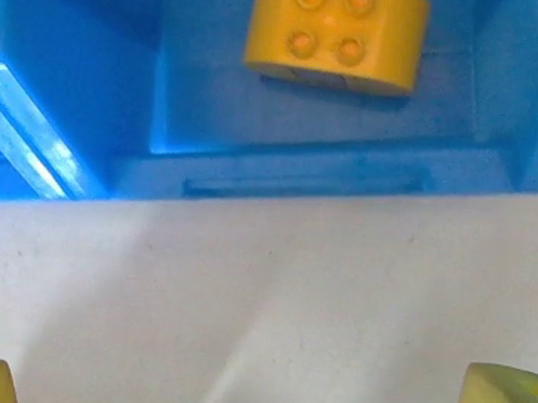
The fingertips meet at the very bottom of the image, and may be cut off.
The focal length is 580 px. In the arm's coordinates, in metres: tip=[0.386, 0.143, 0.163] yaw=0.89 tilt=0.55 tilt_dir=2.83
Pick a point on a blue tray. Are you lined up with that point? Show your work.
Blue tray: at (307, 178)
Where the gripper would land: (313, 279)
Gap right in the picture: about 0.003 m
Gap up in the picture: about 0.040 m
Picture right, in the arm's axes = (cos(yaw), sin(yaw)) = (cos(0.89), sin(0.89)) = (0.629, 0.777)
Picture up, in the arm's axes = (-sin(yaw), cos(yaw)) = (-0.777, 0.629)
Move = gap right * picture right + gap up * picture up = 0.003 * (0.629, 0.777) + 0.040 * (-0.777, 0.629) = (-0.029, 0.027) m
Goal = tip + move = (0.386, 0.143) + (-0.029, 0.027) = (0.357, 0.170) m
Distance to move = sqrt((-0.029)^2 + 0.027^2) = 0.040 m
Lined up (within 0.02 m)? 0.040 >= 0.02, so no
